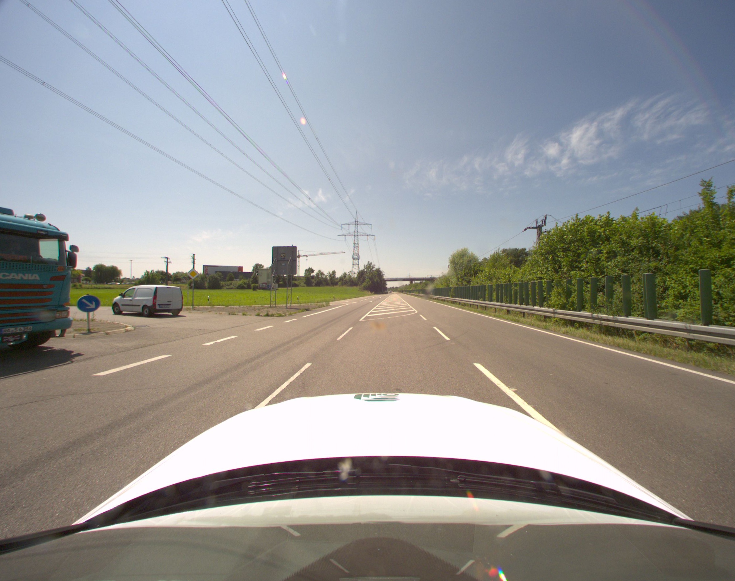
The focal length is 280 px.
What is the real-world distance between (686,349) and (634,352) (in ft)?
3.41

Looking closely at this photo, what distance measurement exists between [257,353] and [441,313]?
43.2ft

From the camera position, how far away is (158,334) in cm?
994

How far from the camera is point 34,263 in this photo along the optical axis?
658 cm

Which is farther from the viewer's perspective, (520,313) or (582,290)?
(520,313)

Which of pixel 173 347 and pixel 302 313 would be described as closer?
pixel 173 347

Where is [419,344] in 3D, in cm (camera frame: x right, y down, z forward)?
(133, 155, 779)

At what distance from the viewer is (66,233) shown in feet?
23.4

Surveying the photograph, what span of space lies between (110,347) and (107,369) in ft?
9.60

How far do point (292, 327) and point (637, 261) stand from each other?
14.3 m

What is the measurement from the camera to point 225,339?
9.13m

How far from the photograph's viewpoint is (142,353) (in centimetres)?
712

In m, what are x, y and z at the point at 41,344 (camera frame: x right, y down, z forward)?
(-8.99, 1.49, 7.47)

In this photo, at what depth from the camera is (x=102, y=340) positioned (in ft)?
28.2

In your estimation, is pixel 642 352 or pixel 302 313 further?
pixel 302 313

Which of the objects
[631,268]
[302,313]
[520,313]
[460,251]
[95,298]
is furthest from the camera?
[460,251]

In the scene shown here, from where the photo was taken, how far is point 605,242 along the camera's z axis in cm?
1266

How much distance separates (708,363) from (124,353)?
13.1 meters

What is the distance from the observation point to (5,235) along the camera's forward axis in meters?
7.01

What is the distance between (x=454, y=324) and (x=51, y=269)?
43.2 feet

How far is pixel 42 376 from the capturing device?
17.0 ft

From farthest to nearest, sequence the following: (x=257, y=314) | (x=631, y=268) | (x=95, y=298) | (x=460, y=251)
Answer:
(x=460, y=251) > (x=257, y=314) > (x=631, y=268) > (x=95, y=298)

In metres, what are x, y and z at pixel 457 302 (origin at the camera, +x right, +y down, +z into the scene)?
(9.03, 1.41, 29.17)
